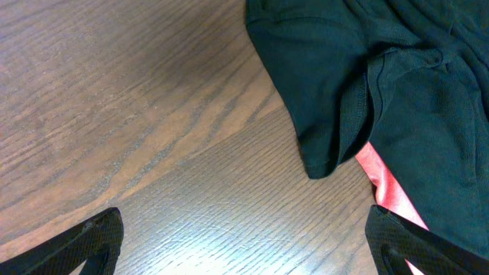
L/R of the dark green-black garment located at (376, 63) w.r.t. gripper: Right
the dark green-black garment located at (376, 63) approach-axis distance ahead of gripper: 0.172 meters
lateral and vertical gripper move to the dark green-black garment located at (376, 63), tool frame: Right by 0.127 meters, up by 0.037 meters
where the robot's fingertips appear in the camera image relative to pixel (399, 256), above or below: Above
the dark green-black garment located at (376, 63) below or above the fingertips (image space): Above
